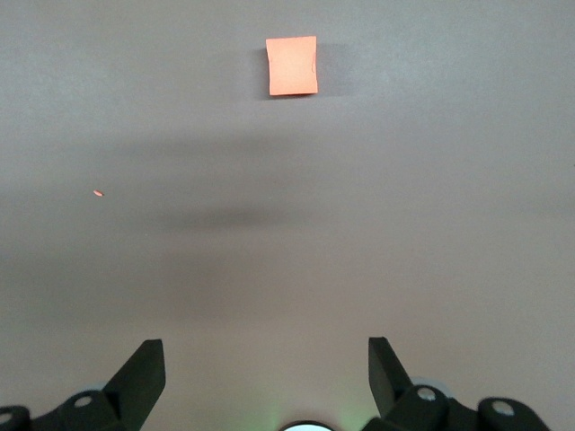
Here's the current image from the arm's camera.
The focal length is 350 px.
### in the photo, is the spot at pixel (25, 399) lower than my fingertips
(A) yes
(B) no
A

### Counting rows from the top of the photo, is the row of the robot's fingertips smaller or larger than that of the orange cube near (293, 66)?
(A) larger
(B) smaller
A

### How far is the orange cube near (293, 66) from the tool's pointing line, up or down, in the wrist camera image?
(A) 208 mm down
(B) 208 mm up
B

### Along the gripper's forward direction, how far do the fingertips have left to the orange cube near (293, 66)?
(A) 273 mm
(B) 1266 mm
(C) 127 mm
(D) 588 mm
A

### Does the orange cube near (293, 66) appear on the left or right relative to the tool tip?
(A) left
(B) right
B

